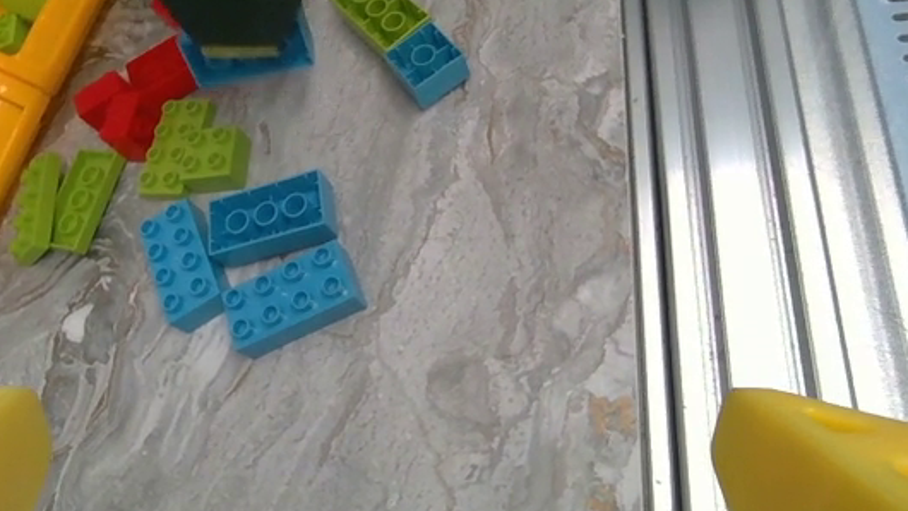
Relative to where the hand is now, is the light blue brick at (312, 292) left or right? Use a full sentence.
To grasp the light blue brick at (312, 292), the jaws have to slide left.
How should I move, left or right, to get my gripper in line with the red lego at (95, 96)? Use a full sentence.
Horizontally, the red lego at (95, 96) is offset from the gripper to the left.
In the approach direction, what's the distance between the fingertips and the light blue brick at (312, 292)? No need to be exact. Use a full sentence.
The forward offset of the light blue brick at (312, 292) from the gripper's fingertips along the tool axis is 8 inches.
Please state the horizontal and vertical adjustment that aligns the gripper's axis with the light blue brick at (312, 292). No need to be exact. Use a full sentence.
To center the light blue brick at (312, 292) on the tool axis, the gripper moves 1 inch left and 5 inches down.
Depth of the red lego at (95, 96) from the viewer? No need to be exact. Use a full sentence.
Along the camera's viewing axis, the red lego at (95, 96) is 16 inches out.
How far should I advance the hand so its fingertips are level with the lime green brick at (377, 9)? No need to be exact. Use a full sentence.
In the gripper's forward direction, the gap from the tips to the lime green brick at (377, 9) measures 13 inches.
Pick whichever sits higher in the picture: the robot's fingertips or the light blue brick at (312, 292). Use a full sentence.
In the picture, the light blue brick at (312, 292) appears higher than the robot's fingertips.
